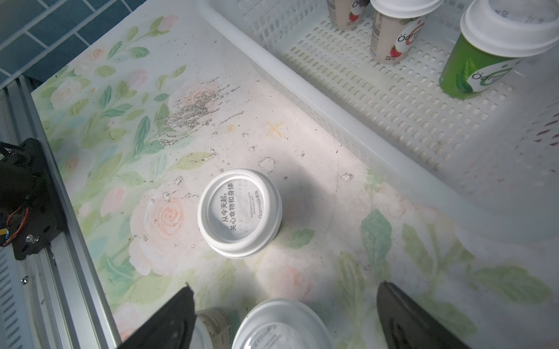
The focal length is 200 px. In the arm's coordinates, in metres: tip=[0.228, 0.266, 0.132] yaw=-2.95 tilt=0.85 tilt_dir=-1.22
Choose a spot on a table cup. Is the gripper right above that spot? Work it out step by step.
Table cup: at (281, 327)
Spot straight below the gripper: (302, 276)
Offset right in the image ≈ -0.009 m
Offset up in the image ≈ -0.025 m
Image right, in the arm's axes = (cos(yaw), sin(yaw)) = (cos(-2.95), sin(-2.95)) = (-0.982, -0.190)
Image up, in the arm's axes = (-sin(yaw), cos(yaw)) = (0.190, -0.982)
Move = offset right · image right + offset up · image up = -0.009 · (-0.982, -0.190) + (-0.025) · (0.190, -0.982) = (0.004, 0.026) m
Target = tip + move = (0.228, 0.266) + (0.004, 0.026) = (0.232, 0.292) m
Length of the move = √(0.004² + 0.026²) = 0.026 m
Lined up (within 0.02 m)? 0.026 ≥ 0.02, so no
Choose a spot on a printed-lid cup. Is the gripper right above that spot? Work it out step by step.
Printed-lid cup: at (240, 213)
Spot straight below the gripper: (302, 276)
Offset right in the image ≈ -0.046 m
Offset up in the image ≈ 0.049 m
Image right, in the arm's axes = (cos(yaw), sin(yaw)) = (cos(-2.95), sin(-2.95)) = (-0.982, -0.190)
Image up, in the arm's axes = (-sin(yaw), cos(yaw)) = (0.190, -0.982)
Move = offset right · image right + offset up · image up = -0.046 · (-0.982, -0.190) + 0.049 · (0.190, -0.982) = (0.054, -0.039) m
Target = tip + move = (0.228, 0.266) + (0.054, -0.039) = (0.282, 0.227) m
Length of the move = √(0.054² + (-0.039)²) = 0.067 m
Lined up (within 0.02 m)? 0.067 ≥ 0.02, so no
